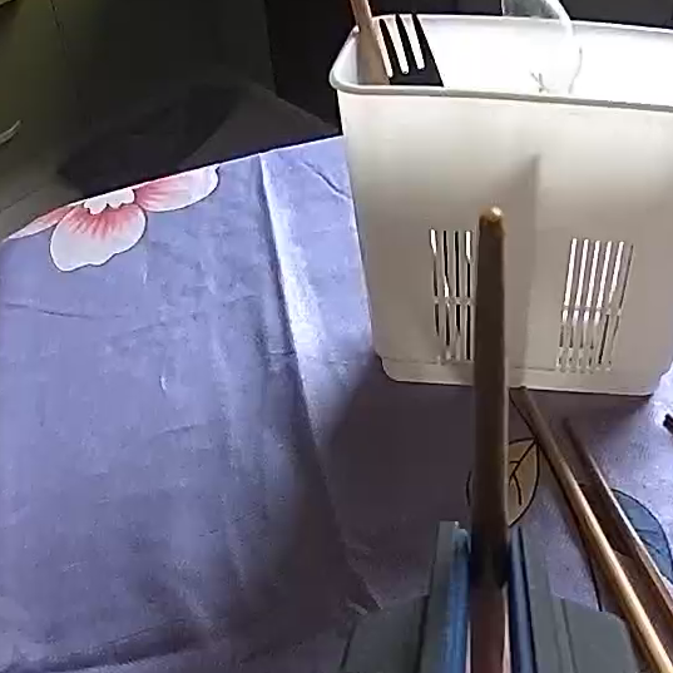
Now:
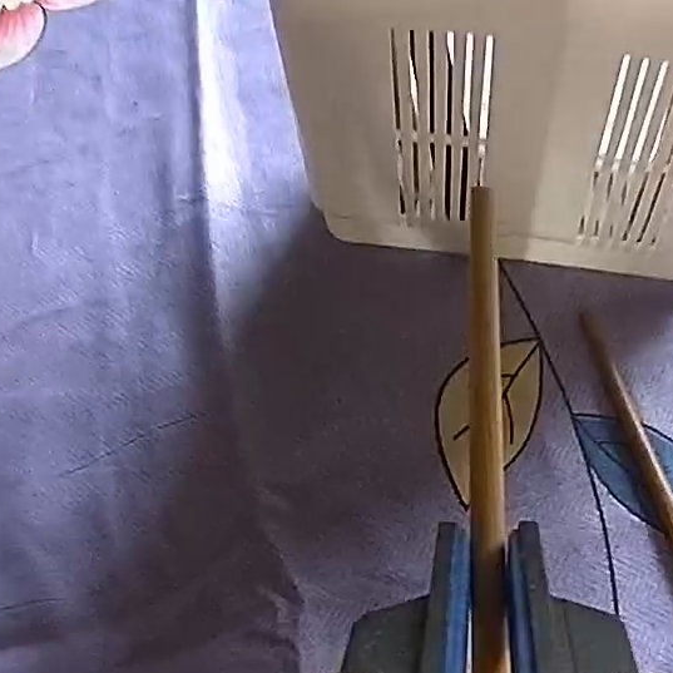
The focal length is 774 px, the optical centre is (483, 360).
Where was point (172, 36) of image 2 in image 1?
[255, 236]
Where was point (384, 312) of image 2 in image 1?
[427, 425]
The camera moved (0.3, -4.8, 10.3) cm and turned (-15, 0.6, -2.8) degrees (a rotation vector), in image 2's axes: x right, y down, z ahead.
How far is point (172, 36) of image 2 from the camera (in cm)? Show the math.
Match in image 1: (255, 236)
Lens distortion: too large to triangulate
Depth by eye ≈ 29.4 cm
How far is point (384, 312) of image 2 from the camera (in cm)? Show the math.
Match in image 1: (427, 425)
Lens distortion: small
Without the rotation = (427, 425) rotated by (15, -0.6, 2.8) degrees = (420, 218)
Shift in y = 218 - 312 = -94 px
Pixels from centre = 218 - 360 = -142 px
Depth = (focal length × move down - pixels from centre × move ahead) / shift = (774 × (-4.8) - (-142) × 10.3) / (-94) = (-3715.2 - (-1462.6)) / (-94) = -2252.6 / (-94) = 24.0 cm
